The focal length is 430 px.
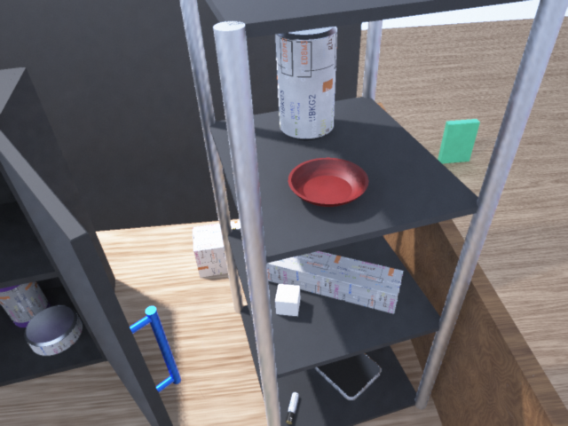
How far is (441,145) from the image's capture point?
2.681 m

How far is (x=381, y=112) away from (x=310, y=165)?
0.564 ft

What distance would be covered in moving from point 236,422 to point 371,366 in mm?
225

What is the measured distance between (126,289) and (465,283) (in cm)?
64.0

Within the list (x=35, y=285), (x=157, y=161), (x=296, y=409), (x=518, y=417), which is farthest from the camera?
(x=157, y=161)

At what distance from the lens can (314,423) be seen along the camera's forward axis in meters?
0.628

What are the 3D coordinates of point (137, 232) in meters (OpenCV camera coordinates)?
(-0.334, 0.045, 0.980)

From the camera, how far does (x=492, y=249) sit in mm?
2133

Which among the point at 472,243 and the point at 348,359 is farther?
the point at 348,359

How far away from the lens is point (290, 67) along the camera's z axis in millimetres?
458

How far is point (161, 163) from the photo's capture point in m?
1.134

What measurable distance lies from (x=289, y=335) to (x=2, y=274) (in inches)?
15.77

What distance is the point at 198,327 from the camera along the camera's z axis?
0.774 meters

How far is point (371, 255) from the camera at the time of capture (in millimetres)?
625

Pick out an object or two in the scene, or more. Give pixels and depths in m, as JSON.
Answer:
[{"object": "bowl", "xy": [328, 181], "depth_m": 0.440}, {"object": "cube", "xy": [287, 300], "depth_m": 0.532}, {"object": "battery", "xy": [292, 408], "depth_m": 0.636}, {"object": "can", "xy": [53, 330], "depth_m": 0.726}]

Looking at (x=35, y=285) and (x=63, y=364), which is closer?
(x=63, y=364)

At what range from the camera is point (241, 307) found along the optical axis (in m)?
0.788

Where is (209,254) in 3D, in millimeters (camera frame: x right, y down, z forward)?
(-143, 80, 831)
